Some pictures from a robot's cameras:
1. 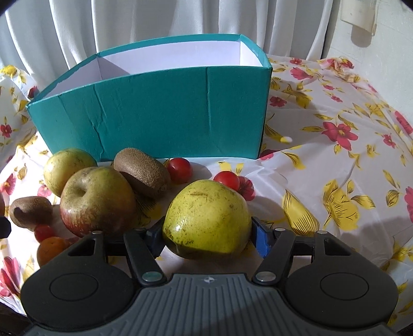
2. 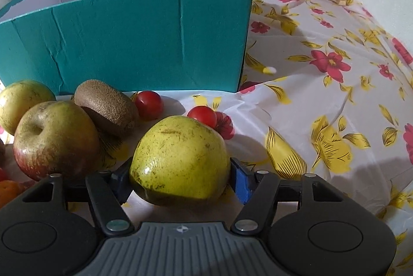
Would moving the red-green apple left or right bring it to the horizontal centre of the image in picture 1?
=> right
